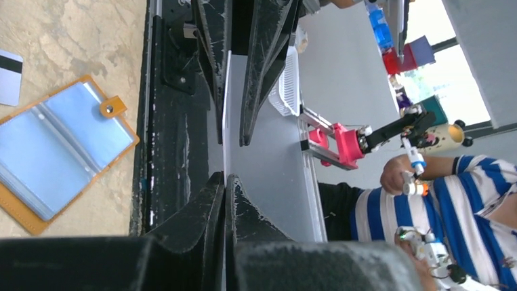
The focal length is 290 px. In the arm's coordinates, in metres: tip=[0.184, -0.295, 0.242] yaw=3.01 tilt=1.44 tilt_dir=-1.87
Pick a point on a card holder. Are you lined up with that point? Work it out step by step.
Card holder: pixel (48, 148)
Spot straight below the gripper: (41, 230)
Gap right in the image ≈ -0.021 m (measured in the arm's xy plane; from this camera angle, the point appears right of the landing spot)
Gap up in the image ≈ 0.075 m
Image right, in the arm's axes = (cos(yaw), sin(yaw)) = (cos(3.01), sin(3.01)) = (-0.991, 0.131)
Image up, in the arm's axes = (-sin(yaw), cos(yaw)) = (-0.131, -0.991)
Move = gap right × image right + gap up × image up = -0.021 × (-0.991, 0.131) + 0.075 × (-0.131, -0.991) = (0.011, -0.077) m
Goal = tip + move = (0.184, -0.295) + (0.011, -0.077) = (0.195, -0.372) m
Distance to move = √(0.011² + (-0.077)²) = 0.078 m
Lined up (within 0.02 m)? 0.078 ≥ 0.02, so no
